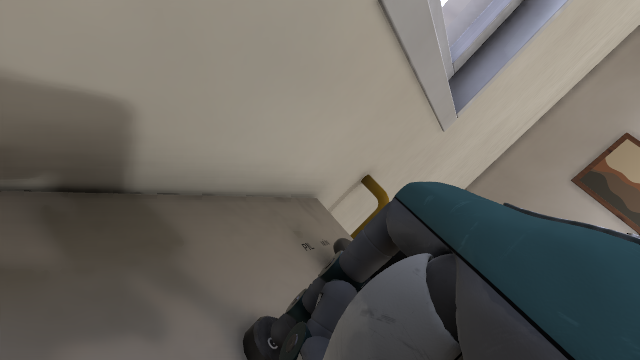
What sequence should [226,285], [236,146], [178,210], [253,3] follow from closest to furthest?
[253,3] < [226,285] < [178,210] < [236,146]

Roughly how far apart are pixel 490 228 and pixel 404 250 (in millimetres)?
40

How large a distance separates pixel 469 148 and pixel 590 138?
70.62 inches

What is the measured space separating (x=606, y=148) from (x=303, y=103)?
2.694m

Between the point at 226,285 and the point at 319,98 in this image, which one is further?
the point at 319,98

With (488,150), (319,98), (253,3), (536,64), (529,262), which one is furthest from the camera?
(488,150)

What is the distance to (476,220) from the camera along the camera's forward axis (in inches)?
3.31

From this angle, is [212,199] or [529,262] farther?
[212,199]

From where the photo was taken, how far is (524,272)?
0.062m

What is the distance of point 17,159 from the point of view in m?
0.134

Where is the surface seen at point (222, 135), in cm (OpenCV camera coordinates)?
(-6.0, -2.7, 20.8)

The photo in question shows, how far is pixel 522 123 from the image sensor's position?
1.676 metres

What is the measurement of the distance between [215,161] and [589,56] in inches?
71.37

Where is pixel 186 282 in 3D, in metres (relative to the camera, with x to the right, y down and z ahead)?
(-0.065, 0.050, 0.166)

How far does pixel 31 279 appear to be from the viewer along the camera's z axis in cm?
11.8

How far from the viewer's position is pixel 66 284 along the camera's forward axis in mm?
125

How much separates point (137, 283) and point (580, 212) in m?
2.746

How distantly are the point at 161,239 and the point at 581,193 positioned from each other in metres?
2.730

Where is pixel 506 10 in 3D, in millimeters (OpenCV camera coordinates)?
(282, -257, 515)

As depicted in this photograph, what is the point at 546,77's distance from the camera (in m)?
1.019

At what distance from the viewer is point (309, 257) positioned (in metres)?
0.274

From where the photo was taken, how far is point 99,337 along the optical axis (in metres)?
0.119

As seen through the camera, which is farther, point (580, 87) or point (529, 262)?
point (580, 87)
